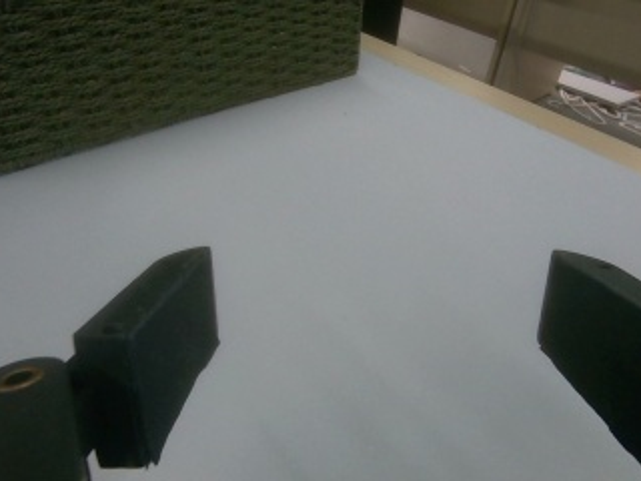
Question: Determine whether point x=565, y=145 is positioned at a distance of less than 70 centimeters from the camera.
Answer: Yes.

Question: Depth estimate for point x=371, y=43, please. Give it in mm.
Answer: 621 millimeters.

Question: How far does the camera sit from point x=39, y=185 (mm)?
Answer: 331 millimeters.

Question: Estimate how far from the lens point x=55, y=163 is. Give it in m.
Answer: 0.354 meters.

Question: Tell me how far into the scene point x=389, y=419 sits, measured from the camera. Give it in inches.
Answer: 7.9 inches.

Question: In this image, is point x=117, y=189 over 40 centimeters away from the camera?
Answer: No.

